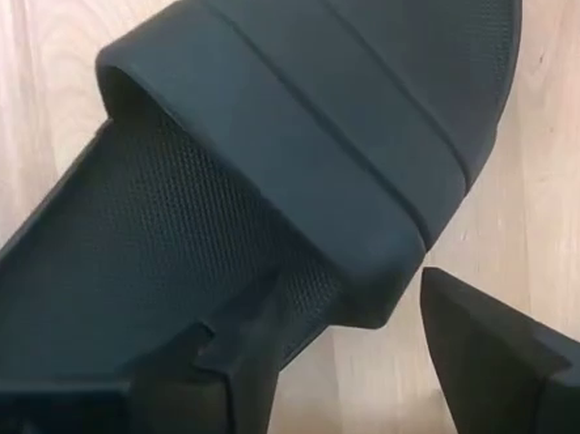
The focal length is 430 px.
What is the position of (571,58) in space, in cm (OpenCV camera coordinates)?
(12.9, -7.3, 18.1)

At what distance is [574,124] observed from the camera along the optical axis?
0.600 ft

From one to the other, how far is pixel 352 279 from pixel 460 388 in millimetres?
35

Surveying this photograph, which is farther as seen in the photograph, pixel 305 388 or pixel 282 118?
pixel 305 388

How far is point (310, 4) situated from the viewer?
0.111m

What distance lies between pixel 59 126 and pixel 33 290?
5.9cm

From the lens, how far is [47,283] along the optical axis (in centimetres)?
12.5

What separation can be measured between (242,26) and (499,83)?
8.1cm

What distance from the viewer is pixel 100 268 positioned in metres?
0.123

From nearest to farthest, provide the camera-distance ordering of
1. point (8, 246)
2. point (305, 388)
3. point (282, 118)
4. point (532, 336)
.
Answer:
point (532, 336) → point (282, 118) → point (8, 246) → point (305, 388)

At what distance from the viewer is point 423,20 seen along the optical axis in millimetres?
121

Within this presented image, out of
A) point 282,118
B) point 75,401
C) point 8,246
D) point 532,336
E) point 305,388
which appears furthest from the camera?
point 305,388

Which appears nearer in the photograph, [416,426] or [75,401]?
[75,401]

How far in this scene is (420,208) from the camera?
0.370 feet

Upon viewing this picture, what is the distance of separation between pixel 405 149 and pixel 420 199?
14 millimetres

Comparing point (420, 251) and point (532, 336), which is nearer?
point (532, 336)

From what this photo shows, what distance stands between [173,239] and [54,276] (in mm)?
37

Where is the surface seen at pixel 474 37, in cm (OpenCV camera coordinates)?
(5.7, -5.6, 12.6)

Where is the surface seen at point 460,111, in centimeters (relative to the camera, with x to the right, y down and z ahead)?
(5.1, -3.2, 12.2)

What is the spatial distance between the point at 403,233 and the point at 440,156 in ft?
0.088

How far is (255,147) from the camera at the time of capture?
10.2cm

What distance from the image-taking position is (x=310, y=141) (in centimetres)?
10.6

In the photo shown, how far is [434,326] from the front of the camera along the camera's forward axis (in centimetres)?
9.4
